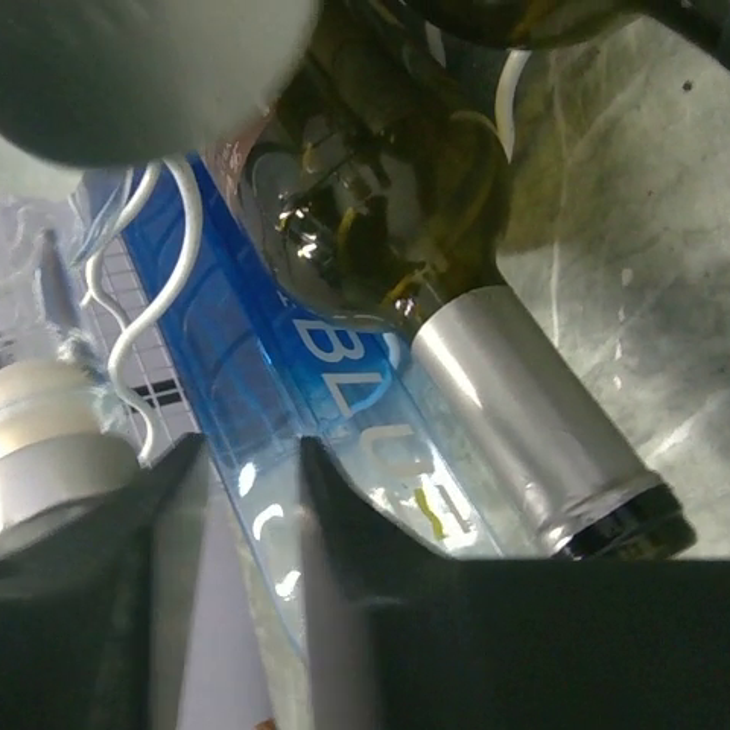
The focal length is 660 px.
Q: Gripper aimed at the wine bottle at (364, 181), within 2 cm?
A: Nope
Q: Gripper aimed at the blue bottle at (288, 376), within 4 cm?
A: Nope
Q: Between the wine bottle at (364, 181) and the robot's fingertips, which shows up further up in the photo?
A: The wine bottle at (364, 181)
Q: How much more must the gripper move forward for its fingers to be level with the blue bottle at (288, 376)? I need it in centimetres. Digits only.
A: 6.4
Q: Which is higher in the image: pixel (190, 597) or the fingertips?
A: The fingertips
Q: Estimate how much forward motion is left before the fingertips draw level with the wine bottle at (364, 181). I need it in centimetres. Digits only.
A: 5.9
